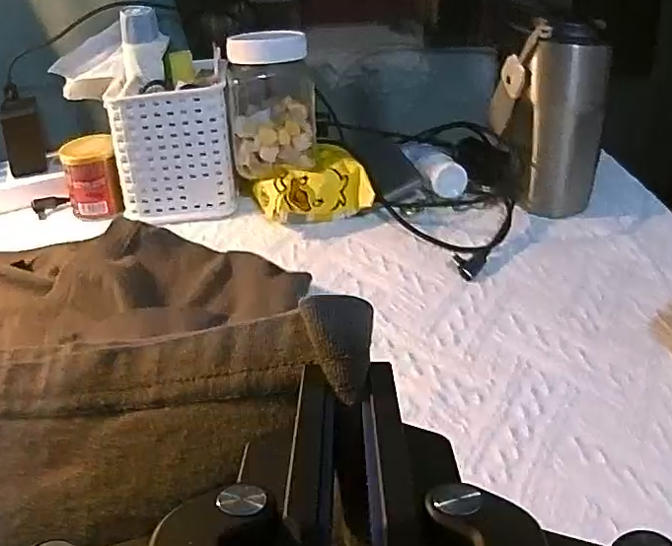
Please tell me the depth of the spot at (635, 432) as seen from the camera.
About 29.3 cm.
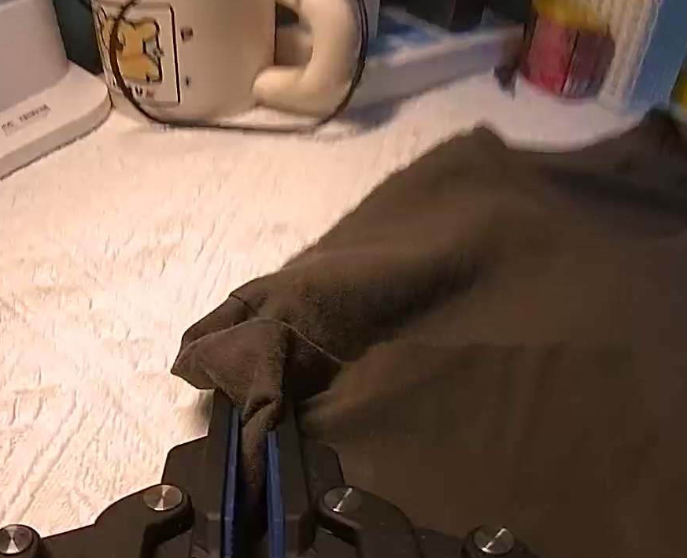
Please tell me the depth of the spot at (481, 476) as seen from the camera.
About 12.9 cm.
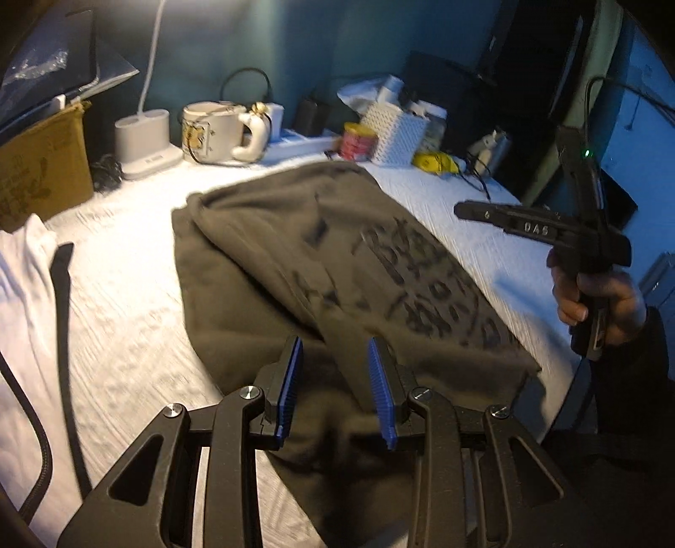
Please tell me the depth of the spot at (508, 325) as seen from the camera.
About 25.0 cm.
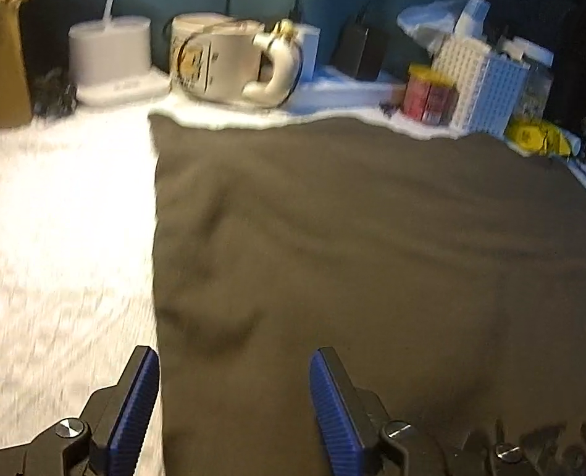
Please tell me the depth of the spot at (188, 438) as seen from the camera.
About 12.5 cm.
